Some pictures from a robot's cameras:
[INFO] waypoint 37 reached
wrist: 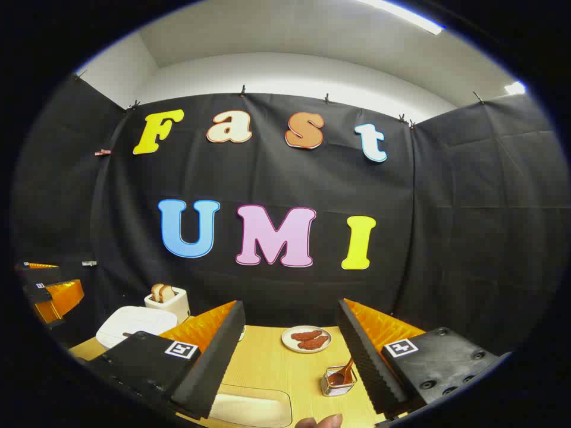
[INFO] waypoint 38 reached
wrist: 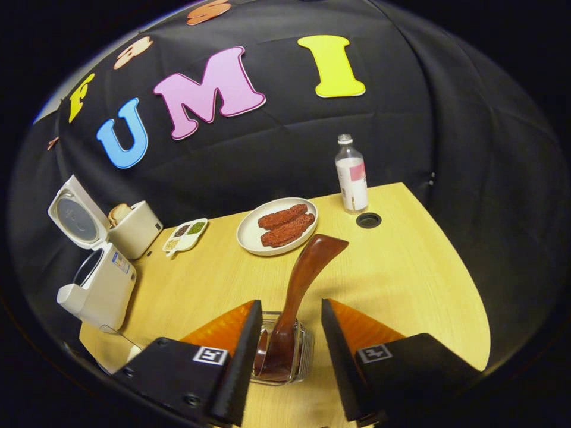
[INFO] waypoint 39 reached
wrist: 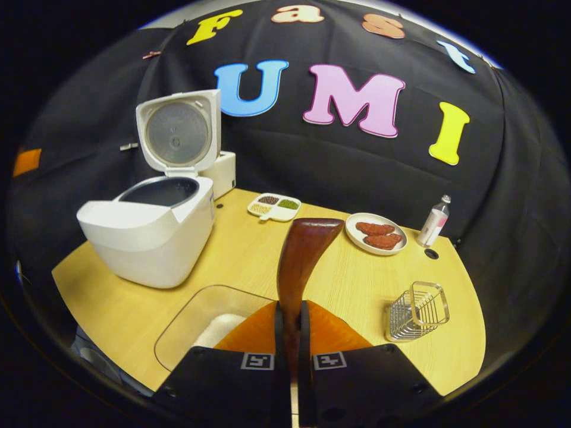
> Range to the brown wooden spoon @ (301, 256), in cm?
9.9 cm
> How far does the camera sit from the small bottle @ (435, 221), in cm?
44.9 cm
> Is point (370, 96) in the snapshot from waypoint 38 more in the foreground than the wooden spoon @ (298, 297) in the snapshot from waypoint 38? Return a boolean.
false
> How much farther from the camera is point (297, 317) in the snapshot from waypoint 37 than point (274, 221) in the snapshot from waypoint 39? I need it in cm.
25.8 cm
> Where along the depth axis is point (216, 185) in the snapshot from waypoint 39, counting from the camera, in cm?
62.0 cm
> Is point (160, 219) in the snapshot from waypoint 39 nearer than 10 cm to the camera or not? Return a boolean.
false
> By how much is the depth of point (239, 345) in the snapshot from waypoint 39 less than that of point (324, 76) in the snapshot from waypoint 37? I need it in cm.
105.1 cm
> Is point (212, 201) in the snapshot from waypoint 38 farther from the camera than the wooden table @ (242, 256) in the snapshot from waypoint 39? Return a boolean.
true
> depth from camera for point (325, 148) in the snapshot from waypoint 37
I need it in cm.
94.2 cm
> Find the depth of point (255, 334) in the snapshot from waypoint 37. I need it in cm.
63.9 cm
